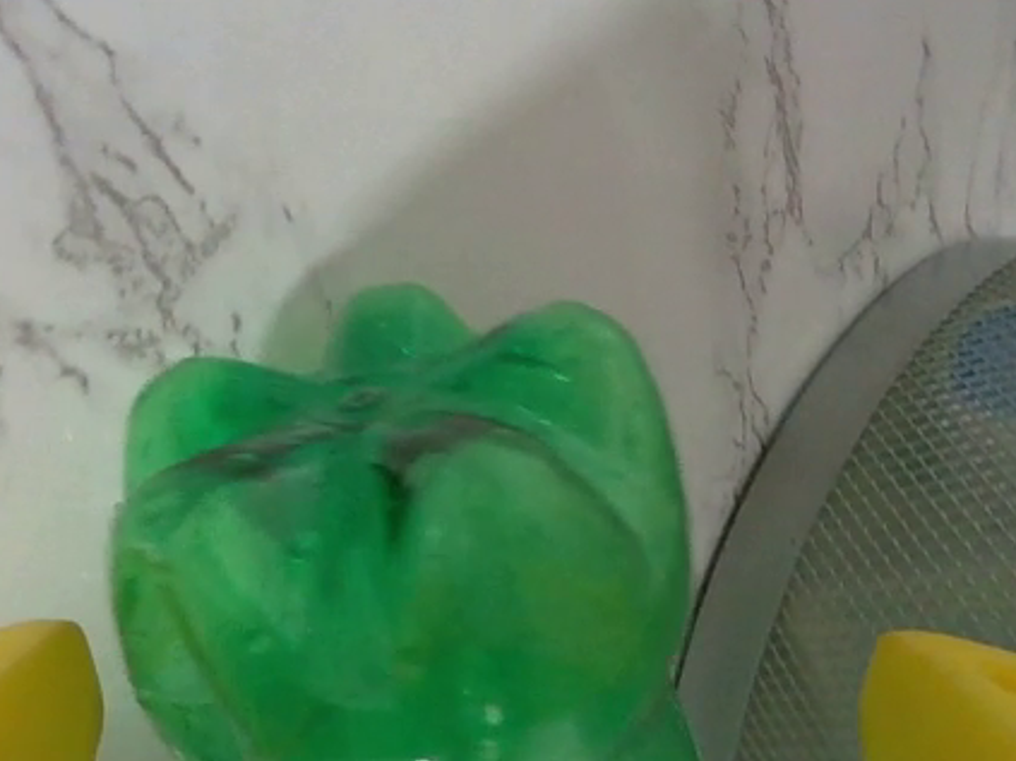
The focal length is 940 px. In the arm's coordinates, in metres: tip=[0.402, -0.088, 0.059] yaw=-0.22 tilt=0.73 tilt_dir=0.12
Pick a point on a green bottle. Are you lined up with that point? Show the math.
Green bottle: at (402, 565)
Spot straight below the gripper: (479, 675)
Gap right in the picture: about -0.014 m
Gap up in the picture: about 0.020 m
Picture right, in the arm's axes = (cos(yaw), sin(yaw)) = (cos(-0.22), sin(-0.22)) = (0.976, -0.218)
Picture up, in the arm's axes = (-sin(yaw), cos(yaw)) = (0.218, 0.976)
Move = gap right * picture right + gap up * picture up = -0.014 * (0.976, -0.218) + 0.020 * (0.218, 0.976) = (-0.009, 0.023) m
Target = tip + move = (0.402, -0.088) + (-0.009, 0.023) = (0.393, -0.065) m
Distance to move = sqrt((-0.009)^2 + 0.023^2) = 0.025 m
Lined up (within 0.02 m)? 0.025 >= 0.02, so no
